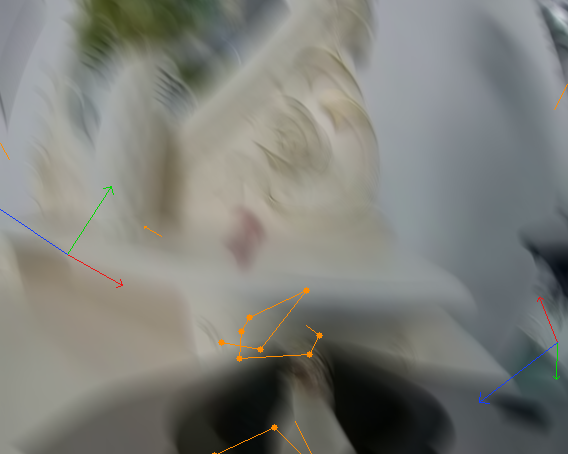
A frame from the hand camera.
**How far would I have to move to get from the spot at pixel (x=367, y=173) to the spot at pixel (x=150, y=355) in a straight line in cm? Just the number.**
27.5

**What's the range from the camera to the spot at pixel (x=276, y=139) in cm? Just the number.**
18.5

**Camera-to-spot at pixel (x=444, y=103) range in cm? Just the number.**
21.0

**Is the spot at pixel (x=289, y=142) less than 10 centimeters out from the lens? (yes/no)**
no

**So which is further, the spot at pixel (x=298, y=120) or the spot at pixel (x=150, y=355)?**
spot at pixel (x=298, y=120)

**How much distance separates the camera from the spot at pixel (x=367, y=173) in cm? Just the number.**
19.6

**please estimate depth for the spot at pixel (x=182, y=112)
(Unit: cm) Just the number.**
20.0

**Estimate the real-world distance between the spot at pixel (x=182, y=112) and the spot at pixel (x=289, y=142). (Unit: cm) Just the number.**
13.0

